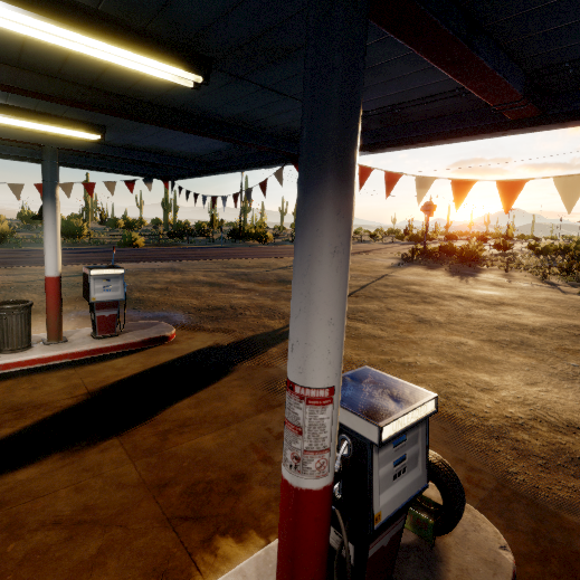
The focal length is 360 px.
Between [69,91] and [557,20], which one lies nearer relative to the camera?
[557,20]

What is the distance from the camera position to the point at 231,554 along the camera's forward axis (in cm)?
325

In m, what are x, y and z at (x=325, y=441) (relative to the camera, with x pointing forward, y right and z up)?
(1.78, 0.18, -0.73)

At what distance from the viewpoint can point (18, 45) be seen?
3.15 metres

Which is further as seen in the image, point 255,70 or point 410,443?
point 255,70

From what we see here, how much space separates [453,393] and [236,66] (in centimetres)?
620

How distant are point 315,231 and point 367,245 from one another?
43.2 metres

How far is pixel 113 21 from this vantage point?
8.62 feet

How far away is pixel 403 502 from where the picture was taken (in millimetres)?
2445

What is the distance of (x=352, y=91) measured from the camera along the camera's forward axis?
1491 mm

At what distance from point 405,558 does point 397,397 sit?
62.8 inches

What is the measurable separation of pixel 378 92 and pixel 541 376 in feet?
23.0

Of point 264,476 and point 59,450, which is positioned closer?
point 264,476

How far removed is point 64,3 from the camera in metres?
2.43

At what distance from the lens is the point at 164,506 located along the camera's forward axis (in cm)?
375

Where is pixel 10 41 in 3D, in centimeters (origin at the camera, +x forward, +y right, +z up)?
(310, -244, 218)

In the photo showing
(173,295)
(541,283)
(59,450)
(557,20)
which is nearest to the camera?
(557,20)

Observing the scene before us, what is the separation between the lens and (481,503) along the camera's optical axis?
3.93 meters

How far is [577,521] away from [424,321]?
7.73 meters

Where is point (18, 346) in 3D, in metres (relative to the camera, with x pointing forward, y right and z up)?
(6.94, -5.06, -1.04)

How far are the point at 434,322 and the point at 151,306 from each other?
349 inches

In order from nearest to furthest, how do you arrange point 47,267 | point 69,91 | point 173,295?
point 69,91, point 47,267, point 173,295

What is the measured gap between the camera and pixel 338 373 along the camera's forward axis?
1.75 metres
